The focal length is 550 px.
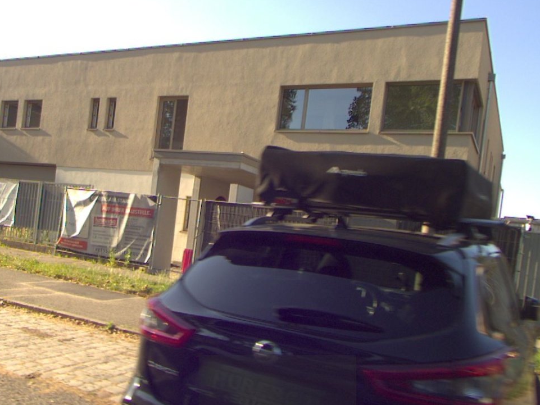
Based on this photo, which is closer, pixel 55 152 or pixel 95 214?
pixel 95 214

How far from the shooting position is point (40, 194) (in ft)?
53.1

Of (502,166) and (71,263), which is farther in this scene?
(502,166)

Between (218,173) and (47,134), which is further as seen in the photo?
(47,134)

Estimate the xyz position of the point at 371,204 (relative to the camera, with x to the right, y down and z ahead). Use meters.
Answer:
(0.50, 0.02, 2.93)

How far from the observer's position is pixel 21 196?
16.5m

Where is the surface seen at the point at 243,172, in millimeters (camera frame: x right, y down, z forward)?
(-703, -709, 14135)

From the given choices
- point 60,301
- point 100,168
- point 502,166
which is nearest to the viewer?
point 60,301

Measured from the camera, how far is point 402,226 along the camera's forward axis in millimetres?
3095

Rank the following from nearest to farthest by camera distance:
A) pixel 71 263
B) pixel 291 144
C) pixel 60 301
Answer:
pixel 60 301
pixel 71 263
pixel 291 144

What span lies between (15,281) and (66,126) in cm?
1408

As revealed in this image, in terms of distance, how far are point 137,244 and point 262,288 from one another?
1195cm

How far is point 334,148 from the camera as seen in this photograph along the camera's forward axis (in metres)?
17.9

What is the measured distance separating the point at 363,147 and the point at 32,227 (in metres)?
10.4

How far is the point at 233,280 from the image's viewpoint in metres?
2.68

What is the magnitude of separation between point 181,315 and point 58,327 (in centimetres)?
506

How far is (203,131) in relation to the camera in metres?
19.8

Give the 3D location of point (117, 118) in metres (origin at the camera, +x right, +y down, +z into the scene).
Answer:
(-5.97, -3.16, 21.39)

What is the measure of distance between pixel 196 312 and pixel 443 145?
21.8 ft

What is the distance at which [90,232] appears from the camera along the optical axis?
15.1 m

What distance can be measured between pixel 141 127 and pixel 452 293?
19662mm

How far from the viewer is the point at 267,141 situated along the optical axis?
1883cm

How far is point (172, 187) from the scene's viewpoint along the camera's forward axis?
15.1 m
